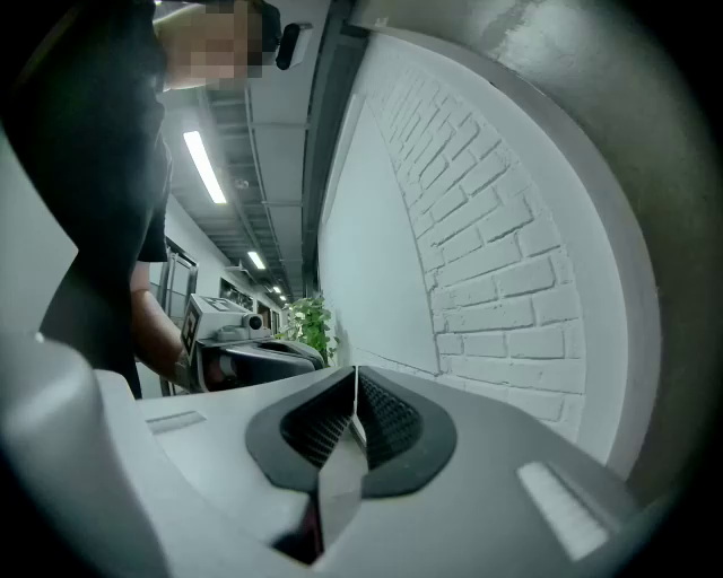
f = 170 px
(1) Give me the direct distance from the spot at (388, 322) to the spot at (343, 207). (Unit: feet)
Solution: about 3.5 ft
(2) Determine whether the spot at (343, 207) is positioned at a distance of less than 2 ft from the camera. Return a boolean.
Solution: false
(3) Can you estimate how far the spot at (408, 371) is from the spot at (235, 180), in feet?
Solution: about 9.3 ft
(4) Distance of the spot at (408, 371) from the lens, in feet?
Solution: about 2.1 ft
(5) Check which of the spot at (315, 130) and the spot at (388, 322) is farther from the camera.
Solution: the spot at (315, 130)
